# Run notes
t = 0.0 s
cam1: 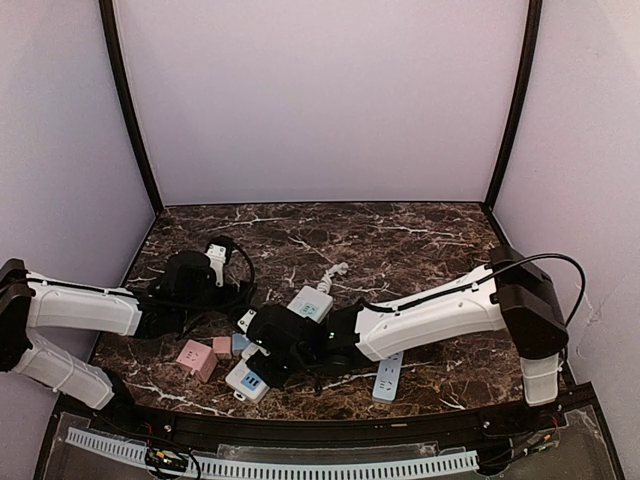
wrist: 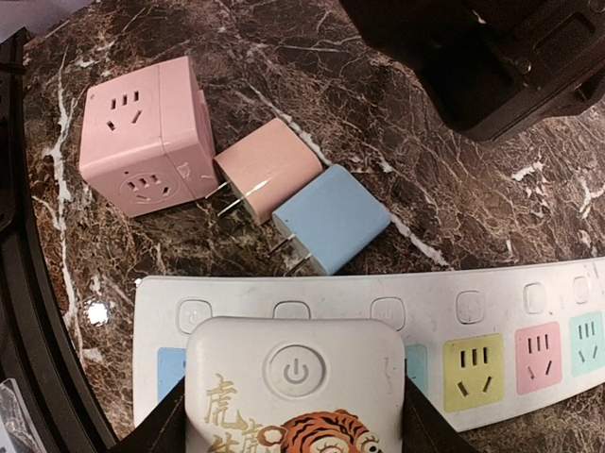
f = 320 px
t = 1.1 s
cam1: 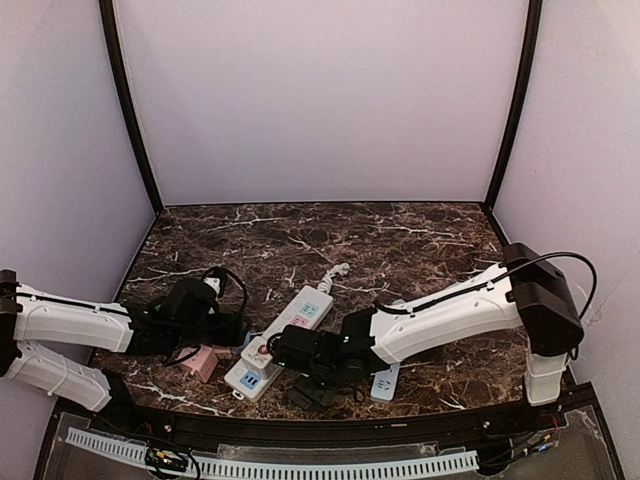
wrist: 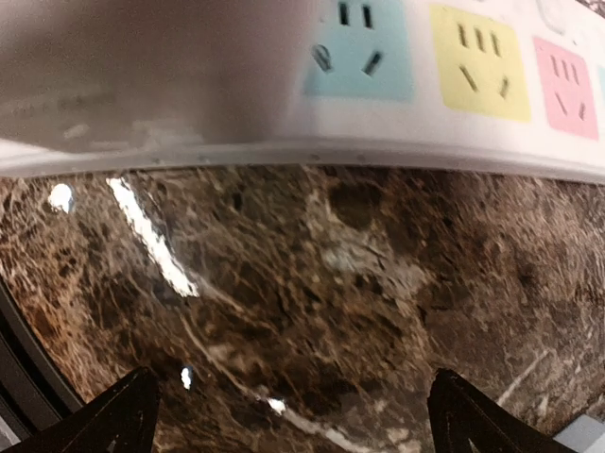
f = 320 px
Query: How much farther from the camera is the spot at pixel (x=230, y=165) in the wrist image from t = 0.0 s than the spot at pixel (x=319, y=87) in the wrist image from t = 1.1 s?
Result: 7.6 cm.
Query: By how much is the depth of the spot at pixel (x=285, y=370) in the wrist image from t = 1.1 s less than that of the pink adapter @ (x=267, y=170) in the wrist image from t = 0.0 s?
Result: 4.3 cm.
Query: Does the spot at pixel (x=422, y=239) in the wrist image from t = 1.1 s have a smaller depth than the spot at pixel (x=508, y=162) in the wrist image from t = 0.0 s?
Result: Yes.
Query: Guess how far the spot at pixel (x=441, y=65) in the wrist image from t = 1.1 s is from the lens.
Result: About 7.3 cm.
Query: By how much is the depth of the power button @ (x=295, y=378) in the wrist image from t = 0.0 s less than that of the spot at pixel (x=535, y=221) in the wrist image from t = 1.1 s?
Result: 4.8 cm.
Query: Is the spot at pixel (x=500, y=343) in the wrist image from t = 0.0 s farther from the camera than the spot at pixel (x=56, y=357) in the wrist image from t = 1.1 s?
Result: Yes.
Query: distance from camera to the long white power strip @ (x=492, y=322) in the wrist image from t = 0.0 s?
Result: About 12.0 cm.
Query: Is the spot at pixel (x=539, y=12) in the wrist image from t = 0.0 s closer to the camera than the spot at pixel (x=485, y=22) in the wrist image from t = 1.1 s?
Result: Yes.
